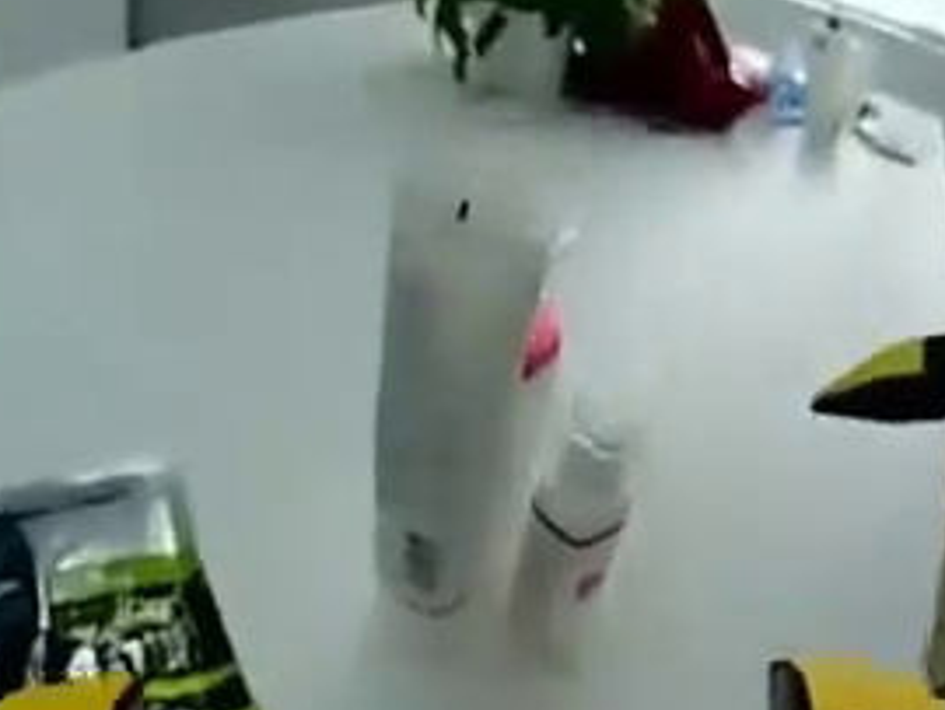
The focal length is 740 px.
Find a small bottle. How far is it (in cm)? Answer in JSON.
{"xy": [582, 501], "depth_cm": 23.6}
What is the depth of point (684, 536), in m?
0.35
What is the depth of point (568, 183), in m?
0.72
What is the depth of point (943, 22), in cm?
171.5
